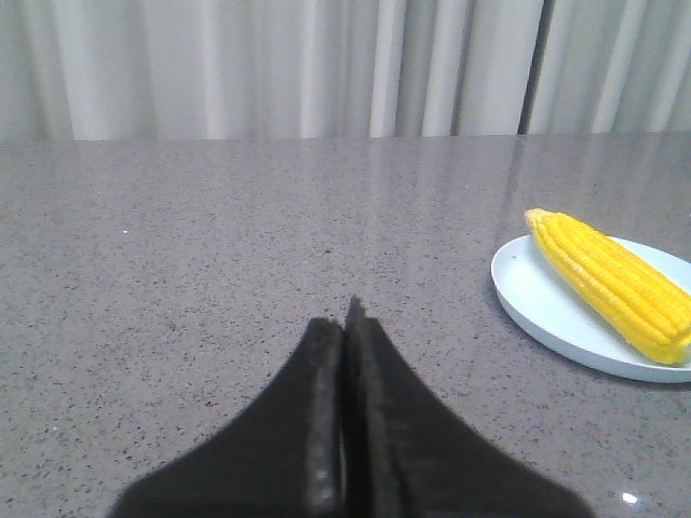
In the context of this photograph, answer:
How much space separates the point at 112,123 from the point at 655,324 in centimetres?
68.2

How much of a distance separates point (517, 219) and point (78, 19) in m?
0.577

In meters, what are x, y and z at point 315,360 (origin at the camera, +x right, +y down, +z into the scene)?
(-0.006, 0.023, 0.097)

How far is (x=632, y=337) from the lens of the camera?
0.358m

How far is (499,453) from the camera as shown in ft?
0.226

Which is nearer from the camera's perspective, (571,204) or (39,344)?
(39,344)

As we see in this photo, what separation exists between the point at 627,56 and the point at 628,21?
5.5 centimetres

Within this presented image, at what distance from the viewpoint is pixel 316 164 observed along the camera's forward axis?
27.08 inches

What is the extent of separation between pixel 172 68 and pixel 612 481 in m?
0.679

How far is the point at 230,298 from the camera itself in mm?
409

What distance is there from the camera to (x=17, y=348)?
349 millimetres

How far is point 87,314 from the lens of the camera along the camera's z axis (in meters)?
0.384

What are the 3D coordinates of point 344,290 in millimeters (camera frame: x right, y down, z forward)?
(-1, 45, 424)

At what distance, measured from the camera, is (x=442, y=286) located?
1.426ft

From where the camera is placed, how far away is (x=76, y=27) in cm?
66.2

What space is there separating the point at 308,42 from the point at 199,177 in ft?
0.808

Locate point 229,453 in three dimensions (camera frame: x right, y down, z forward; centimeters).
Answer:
(-1.5, 2.7, 6.6)

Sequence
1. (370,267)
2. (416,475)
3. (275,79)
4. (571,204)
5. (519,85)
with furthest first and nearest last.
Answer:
(519,85)
(275,79)
(571,204)
(370,267)
(416,475)

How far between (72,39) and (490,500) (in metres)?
0.758

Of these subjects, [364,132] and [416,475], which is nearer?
[416,475]

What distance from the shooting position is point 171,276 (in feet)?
1.423

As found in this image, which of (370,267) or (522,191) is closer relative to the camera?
(370,267)

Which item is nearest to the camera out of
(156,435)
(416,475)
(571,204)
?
(416,475)
